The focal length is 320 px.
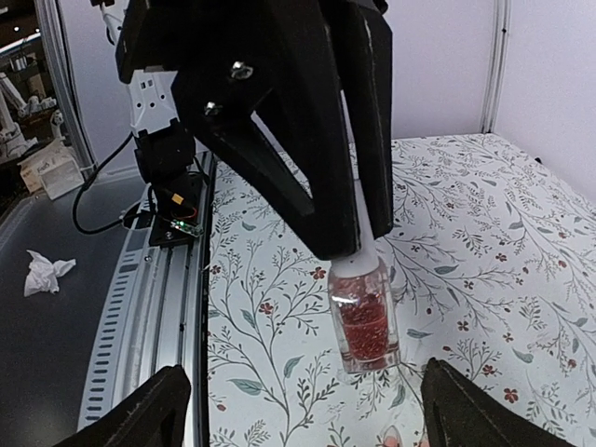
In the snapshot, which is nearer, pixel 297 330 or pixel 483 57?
pixel 297 330

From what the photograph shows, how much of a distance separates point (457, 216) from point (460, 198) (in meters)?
0.053

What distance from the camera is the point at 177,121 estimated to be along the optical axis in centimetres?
40.3

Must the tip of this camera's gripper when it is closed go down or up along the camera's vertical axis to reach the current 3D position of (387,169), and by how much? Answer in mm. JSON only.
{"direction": "up", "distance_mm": 69}

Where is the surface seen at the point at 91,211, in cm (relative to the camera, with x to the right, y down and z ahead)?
(-39.7, -1.9, 52.0)

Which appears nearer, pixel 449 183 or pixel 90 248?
pixel 90 248

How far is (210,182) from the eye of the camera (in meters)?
0.575

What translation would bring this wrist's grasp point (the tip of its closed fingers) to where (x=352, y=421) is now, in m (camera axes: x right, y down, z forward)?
(0.044, 0.117, 0.138)

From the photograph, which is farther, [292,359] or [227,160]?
[292,359]

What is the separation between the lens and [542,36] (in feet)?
1.581

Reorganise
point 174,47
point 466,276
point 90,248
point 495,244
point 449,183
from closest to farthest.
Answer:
point 174,47, point 466,276, point 495,244, point 90,248, point 449,183

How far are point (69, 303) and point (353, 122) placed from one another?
43.3 centimetres

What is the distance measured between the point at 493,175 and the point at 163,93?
58.7cm

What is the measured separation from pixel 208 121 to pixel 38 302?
17.56 inches

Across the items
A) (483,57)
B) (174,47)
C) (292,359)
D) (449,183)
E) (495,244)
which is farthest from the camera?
(483,57)

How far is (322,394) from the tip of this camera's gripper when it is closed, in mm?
191

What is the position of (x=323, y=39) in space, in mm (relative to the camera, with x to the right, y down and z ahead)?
(6, -48, 74)

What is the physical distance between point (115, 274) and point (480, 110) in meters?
0.904

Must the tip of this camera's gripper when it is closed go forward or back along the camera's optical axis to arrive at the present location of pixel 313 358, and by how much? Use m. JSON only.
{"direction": "forward", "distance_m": 0.191}

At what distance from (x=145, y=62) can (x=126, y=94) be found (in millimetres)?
606

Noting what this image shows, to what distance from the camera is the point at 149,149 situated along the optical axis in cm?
39.0

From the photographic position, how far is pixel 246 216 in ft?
1.558

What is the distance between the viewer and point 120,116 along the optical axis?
0.587 m

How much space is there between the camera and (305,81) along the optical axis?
0.247ft

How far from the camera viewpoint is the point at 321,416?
0.237m

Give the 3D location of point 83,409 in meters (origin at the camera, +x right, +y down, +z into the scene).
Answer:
(-0.218, 0.189, 0.230)

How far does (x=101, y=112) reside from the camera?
569mm
